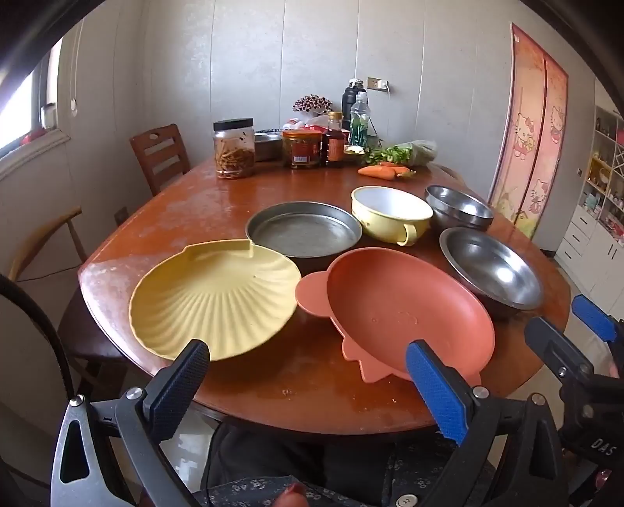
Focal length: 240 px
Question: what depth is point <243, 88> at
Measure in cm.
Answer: Around 99.3 cm

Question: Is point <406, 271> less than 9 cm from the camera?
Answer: No

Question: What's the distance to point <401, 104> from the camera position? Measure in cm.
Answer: Around 105.8 cm

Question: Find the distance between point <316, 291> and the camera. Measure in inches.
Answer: Around 7.0 in

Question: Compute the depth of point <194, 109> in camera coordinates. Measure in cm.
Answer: Around 103.2 cm

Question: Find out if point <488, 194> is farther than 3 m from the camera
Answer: No

